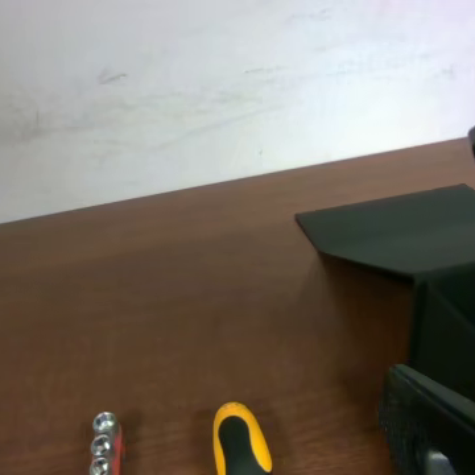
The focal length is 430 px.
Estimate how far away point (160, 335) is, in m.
0.366
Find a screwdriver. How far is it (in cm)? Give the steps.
Pixel: (240, 449)
Edge pixels: (214, 438), (264, 438)
Apparent span = 264 - 214 = 50 px
True span ~ 2.8 cm
Depth = focal length * true span / apparent span = 430 * 2.8 / 50 = 24.1 cm
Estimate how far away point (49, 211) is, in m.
0.632
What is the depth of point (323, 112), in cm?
59.7
